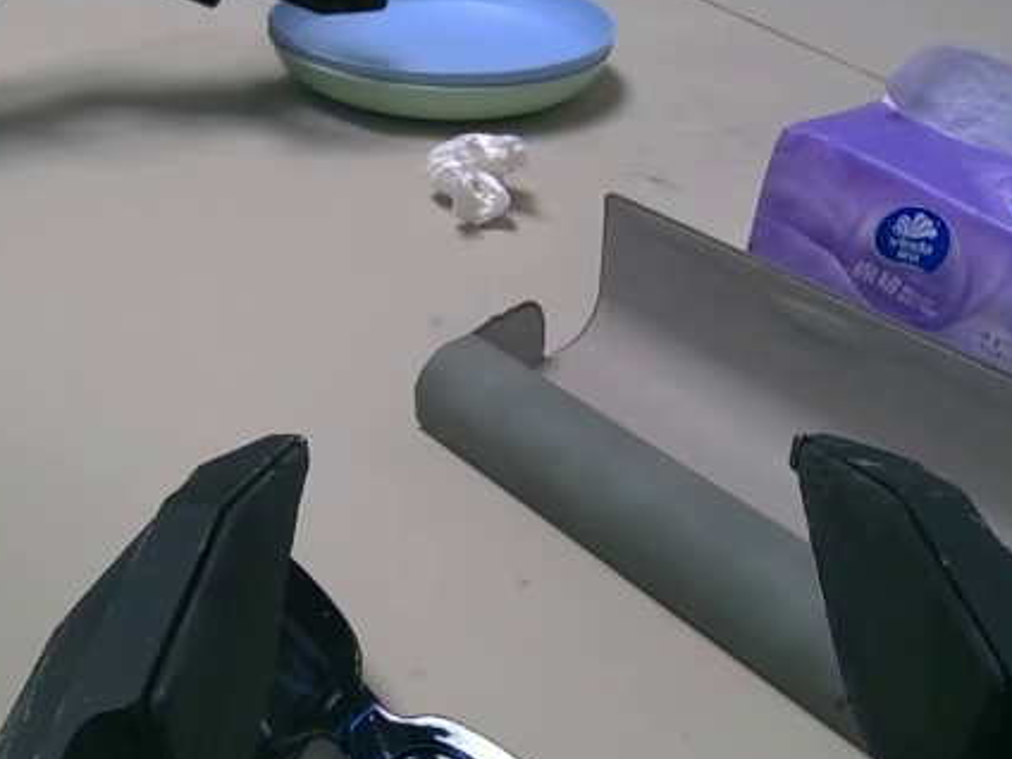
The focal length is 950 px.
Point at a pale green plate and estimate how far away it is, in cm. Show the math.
Location: (457, 103)
Edge pixels: (305, 83), (577, 93)
Size in the image = sqrt((577 - 305)^2 + (93 - 83)^2) = 272 px
Actual size: about 13.9 cm
Distance = focal length * actual size / size in the image = 950 * 13.9 / 272 = 48.5 cm
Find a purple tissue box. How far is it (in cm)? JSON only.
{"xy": [934, 232], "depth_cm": 29.9}
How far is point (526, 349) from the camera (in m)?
0.303
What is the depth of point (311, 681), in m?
0.189
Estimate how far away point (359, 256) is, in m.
0.361
